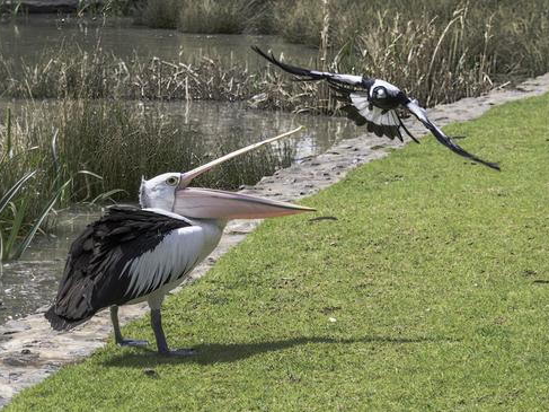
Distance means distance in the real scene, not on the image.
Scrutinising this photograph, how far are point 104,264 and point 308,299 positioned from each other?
1548 millimetres

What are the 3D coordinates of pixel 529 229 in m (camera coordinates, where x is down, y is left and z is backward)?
(0.16, -1.69, -8.02)

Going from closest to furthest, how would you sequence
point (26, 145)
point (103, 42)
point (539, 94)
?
1. point (26, 145)
2. point (539, 94)
3. point (103, 42)

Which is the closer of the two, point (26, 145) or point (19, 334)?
point (19, 334)

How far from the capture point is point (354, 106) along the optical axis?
6470 millimetres

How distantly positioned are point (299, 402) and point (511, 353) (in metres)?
1.16

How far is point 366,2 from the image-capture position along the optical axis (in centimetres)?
2119

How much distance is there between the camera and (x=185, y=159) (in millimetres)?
11263

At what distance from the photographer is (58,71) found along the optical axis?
1583cm

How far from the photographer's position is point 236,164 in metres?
11.3

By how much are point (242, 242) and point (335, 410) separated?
120 inches

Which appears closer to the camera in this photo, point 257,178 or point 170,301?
point 170,301

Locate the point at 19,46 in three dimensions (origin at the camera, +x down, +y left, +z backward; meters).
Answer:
(-2.97, 4.76, -22.50)

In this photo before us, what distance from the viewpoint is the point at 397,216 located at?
846cm

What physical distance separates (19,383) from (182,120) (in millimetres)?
9865

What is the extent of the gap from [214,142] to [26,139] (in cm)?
403

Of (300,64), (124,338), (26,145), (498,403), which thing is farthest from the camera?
(300,64)

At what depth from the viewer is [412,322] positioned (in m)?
6.19

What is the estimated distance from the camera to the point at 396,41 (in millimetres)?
14115

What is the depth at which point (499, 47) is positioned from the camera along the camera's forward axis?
17.8 m

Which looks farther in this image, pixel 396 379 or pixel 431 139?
pixel 431 139

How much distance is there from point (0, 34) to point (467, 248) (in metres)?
18.2

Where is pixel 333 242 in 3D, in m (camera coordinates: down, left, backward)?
(0.23, -0.38, -7.85)
